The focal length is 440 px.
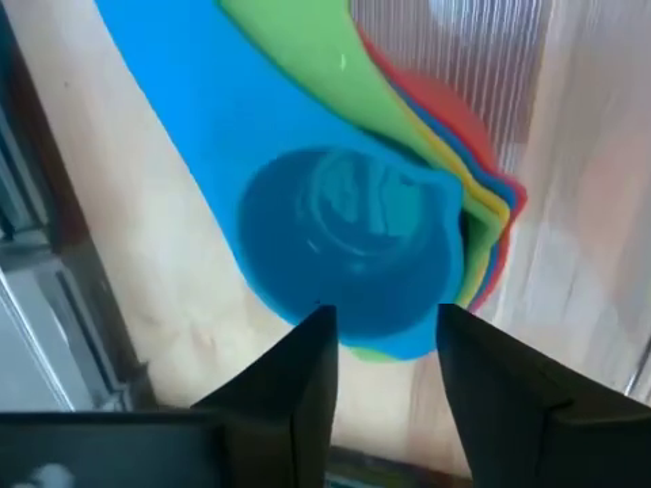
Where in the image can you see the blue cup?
[349,251]

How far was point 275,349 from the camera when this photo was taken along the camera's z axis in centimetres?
8.0

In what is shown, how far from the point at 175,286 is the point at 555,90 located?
0.214 m

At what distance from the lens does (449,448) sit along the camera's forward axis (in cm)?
24.9

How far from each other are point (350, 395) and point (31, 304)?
7.90 inches

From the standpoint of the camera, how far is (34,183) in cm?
22.6

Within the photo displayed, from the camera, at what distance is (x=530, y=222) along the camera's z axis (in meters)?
0.170

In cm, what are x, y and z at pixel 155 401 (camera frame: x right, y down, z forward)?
(-12.6, 11.7, 33.0)

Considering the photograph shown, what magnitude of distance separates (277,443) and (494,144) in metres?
0.142

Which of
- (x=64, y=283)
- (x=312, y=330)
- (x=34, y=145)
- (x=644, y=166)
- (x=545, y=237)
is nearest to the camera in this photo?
(x=312, y=330)

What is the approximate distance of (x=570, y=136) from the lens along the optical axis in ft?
0.491

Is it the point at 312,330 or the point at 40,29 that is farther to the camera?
the point at 40,29

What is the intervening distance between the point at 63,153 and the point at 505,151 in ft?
0.709

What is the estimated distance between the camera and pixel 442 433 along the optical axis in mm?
246

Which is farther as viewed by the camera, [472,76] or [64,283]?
[64,283]

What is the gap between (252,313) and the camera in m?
0.247

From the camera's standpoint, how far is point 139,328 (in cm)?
29.1

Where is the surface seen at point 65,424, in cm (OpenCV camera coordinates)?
(-2.1, 1.5, 3.6)
